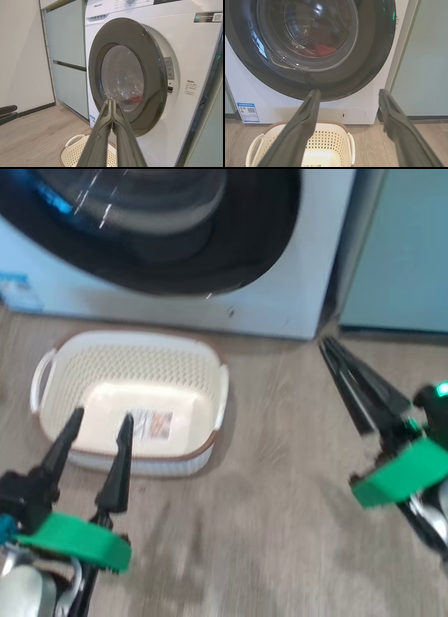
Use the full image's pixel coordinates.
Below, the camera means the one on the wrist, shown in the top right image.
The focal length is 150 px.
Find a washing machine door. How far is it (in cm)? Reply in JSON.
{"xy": [372, 50], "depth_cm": 48.5}
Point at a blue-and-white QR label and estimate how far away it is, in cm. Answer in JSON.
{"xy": [248, 112], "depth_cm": 62.8}
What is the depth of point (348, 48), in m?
0.501
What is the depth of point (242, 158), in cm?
55.7
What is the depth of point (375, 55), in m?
0.479
